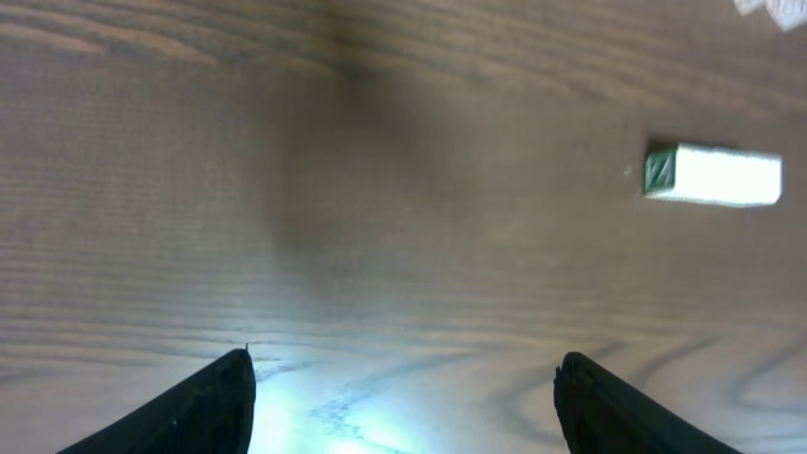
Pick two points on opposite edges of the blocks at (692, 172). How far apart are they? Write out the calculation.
Real size ≈ 9.7 cm
Edges: (645, 168), (781, 182)
Size in the image = √((781 - 645)² + (182 - 168)²) = 137 px
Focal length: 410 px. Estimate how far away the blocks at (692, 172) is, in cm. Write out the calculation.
Depth = focal length × real size / size in the image = 410 × 9.7 / 137 = 29.0 cm
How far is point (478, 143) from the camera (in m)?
0.281
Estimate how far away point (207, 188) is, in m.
0.243
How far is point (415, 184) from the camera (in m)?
0.270
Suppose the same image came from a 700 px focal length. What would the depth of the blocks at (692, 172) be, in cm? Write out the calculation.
Depth = focal length × real size / size in the image = 700 × 9.7 / 137 = 49.6 cm
